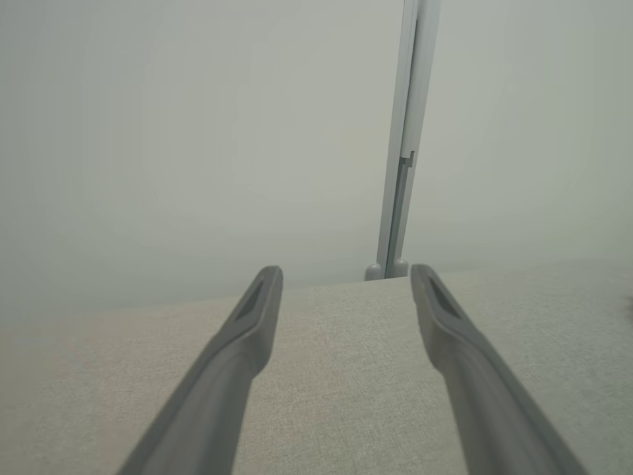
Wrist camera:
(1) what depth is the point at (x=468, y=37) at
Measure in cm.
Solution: About 62.0 cm
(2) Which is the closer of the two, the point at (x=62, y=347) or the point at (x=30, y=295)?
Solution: The point at (x=62, y=347)
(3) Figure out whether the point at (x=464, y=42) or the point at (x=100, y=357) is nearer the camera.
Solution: The point at (x=100, y=357)
